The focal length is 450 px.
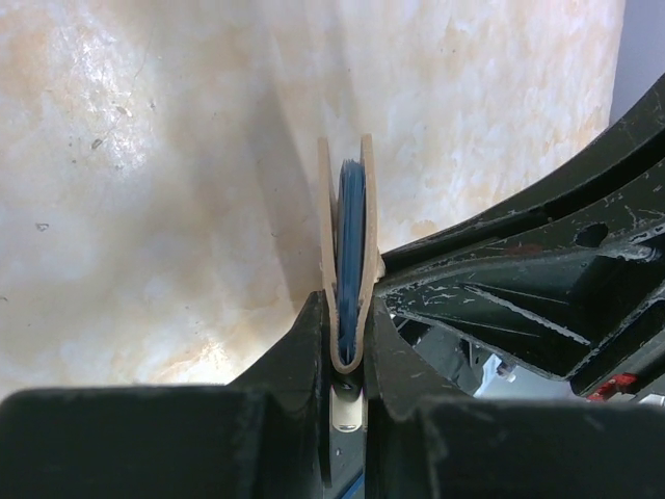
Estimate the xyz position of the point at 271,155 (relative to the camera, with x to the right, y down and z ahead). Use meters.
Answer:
(-0.025, -0.038, 0.184)

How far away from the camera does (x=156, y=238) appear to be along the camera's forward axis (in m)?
0.157

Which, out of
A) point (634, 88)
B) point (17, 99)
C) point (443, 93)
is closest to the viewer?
point (17, 99)

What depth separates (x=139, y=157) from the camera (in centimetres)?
14.6

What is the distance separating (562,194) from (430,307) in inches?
2.39

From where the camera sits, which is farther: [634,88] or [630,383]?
[634,88]

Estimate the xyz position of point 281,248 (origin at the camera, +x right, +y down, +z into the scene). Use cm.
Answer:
(-2.3, 0.0, 20.0)

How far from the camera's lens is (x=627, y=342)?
140mm

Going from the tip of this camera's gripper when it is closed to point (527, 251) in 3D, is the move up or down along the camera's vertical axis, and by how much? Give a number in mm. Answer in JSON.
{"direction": "up", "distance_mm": 19}

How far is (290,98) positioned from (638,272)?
0.139m

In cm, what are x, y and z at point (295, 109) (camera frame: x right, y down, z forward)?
(-1.5, -5.8, 18.7)

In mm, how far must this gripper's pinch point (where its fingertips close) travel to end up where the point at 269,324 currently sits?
68

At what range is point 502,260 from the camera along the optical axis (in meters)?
0.144

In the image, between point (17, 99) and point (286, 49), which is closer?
point (17, 99)

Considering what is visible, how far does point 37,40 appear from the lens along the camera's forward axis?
120mm

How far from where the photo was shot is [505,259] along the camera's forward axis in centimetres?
14.4

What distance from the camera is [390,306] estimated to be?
17.3cm

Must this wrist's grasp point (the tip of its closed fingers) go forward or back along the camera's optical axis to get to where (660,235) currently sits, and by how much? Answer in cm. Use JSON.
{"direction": "back", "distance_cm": 2.7}

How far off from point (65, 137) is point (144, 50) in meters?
0.036

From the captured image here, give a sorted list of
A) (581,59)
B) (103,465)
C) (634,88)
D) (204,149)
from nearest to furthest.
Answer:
(103,465)
(204,149)
(581,59)
(634,88)

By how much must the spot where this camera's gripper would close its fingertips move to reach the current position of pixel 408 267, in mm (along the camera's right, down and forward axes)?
(24, -13, 18)

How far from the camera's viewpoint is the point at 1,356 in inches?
5.21

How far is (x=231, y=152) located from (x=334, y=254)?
70mm

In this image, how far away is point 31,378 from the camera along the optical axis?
14.0 centimetres

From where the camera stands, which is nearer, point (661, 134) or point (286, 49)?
point (661, 134)

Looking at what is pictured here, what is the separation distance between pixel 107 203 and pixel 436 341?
250mm

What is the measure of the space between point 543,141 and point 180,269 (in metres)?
0.344
